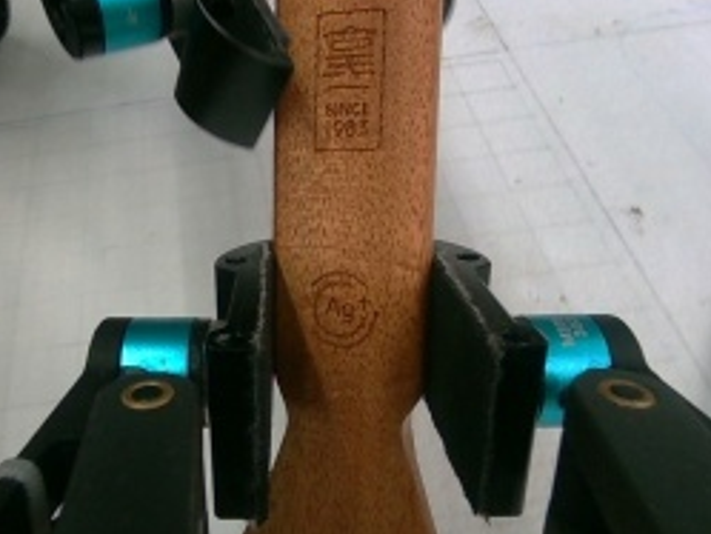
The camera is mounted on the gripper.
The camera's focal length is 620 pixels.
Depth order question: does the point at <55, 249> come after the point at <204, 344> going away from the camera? Yep
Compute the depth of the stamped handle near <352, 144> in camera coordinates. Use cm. 8.7 cm
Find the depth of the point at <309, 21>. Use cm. 8.9 cm
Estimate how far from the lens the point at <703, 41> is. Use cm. 31.0 cm
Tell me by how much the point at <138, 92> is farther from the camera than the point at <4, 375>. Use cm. 8.6 cm
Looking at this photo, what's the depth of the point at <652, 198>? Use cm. 25.0 cm
